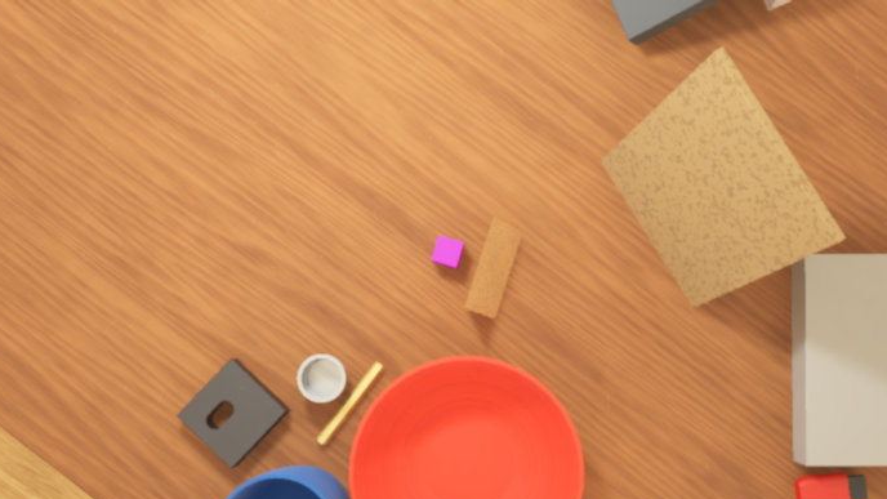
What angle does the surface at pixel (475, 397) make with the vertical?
54 degrees.
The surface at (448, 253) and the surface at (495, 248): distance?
3.8 cm.
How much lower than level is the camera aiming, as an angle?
83 degrees.
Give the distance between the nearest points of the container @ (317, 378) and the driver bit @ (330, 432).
0.6 cm.
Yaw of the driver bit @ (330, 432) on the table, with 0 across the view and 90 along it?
52 degrees.
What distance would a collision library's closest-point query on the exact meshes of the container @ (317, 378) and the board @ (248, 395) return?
2.0 cm.
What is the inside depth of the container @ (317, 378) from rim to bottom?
2.0 cm.
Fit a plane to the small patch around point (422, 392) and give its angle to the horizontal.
51 degrees.
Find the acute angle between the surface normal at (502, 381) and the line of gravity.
56 degrees.
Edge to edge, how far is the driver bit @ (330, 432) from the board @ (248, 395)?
3.0 cm.
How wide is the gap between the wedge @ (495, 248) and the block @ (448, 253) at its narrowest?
1.7 cm.
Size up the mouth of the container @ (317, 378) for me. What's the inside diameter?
3.1 cm.
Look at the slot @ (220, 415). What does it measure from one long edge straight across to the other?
1.4 cm.
